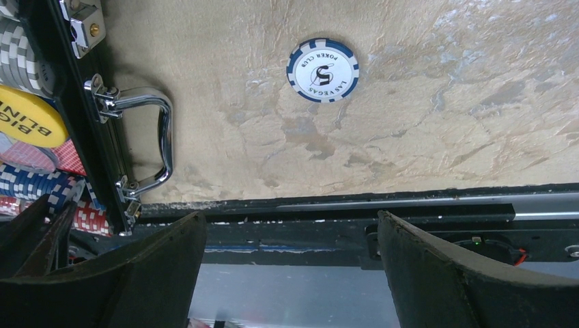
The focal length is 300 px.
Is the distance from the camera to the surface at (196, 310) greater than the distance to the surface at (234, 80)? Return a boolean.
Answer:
true
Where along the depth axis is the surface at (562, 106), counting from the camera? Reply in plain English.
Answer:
Roughly 0.173 m.
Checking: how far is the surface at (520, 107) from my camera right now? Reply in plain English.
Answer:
Maybe 0.177 m.
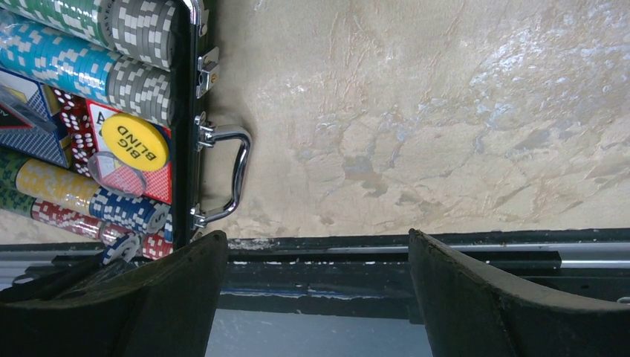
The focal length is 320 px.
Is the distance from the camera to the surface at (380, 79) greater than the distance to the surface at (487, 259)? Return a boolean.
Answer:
false
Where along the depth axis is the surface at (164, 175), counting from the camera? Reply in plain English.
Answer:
Roughly 0.274 m.
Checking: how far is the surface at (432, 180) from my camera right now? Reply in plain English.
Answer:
Maybe 0.261 m.
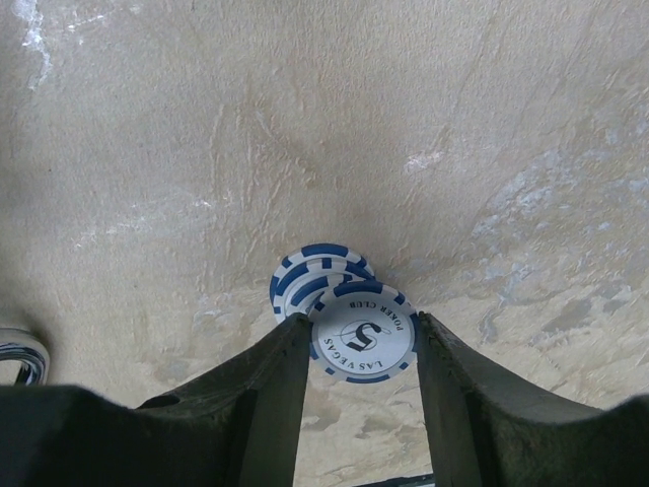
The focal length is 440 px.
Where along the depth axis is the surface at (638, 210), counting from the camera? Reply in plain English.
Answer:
Roughly 0.153 m.
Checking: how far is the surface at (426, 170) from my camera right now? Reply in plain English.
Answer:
Maybe 0.144 m.
